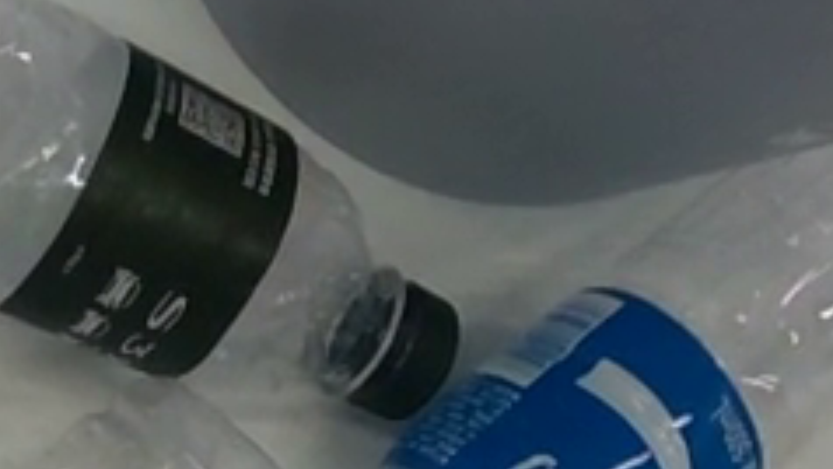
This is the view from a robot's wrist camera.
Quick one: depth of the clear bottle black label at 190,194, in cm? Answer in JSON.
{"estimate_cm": 27.0}

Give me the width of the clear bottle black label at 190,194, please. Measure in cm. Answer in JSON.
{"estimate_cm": 4.0}

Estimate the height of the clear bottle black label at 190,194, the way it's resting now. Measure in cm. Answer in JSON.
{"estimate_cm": 6.5}

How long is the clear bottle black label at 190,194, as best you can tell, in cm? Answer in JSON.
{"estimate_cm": 5.7}

